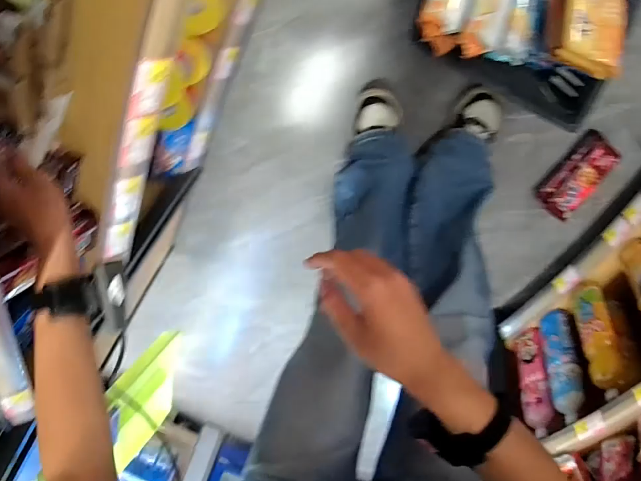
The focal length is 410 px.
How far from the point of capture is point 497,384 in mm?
999

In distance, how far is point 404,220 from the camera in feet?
2.488

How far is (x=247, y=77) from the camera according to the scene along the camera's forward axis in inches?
31.20

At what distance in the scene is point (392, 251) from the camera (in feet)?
2.292

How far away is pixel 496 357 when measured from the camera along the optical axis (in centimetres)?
104.6

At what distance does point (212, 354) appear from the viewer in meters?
1.586

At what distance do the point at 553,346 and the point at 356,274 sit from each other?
0.828 metres

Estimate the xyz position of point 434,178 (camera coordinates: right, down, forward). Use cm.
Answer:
(22.5, -12.0, 76.7)

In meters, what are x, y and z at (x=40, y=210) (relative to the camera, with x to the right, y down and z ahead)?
(-0.249, -0.031, 0.304)

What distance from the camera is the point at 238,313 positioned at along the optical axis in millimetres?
1385

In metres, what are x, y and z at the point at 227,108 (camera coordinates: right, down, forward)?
(-0.194, -0.291, 0.844)

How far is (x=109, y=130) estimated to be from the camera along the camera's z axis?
39.7 cm

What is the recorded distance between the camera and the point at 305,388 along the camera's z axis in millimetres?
497

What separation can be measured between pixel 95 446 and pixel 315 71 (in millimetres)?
763
